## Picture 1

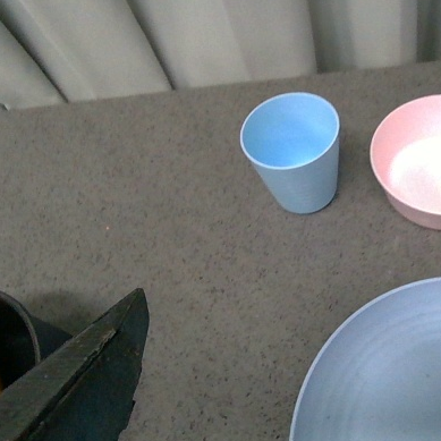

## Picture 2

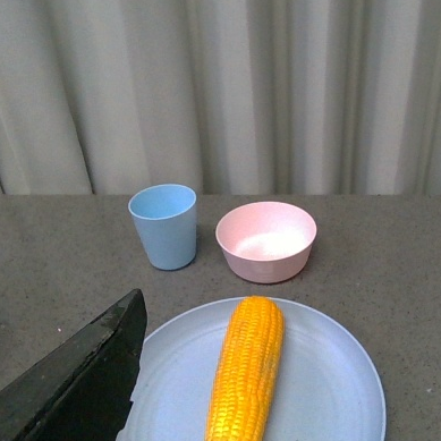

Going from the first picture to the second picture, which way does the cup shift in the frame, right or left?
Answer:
Left.
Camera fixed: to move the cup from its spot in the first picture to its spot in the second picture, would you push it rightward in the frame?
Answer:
No.
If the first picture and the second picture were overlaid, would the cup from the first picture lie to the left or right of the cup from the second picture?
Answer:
Right.
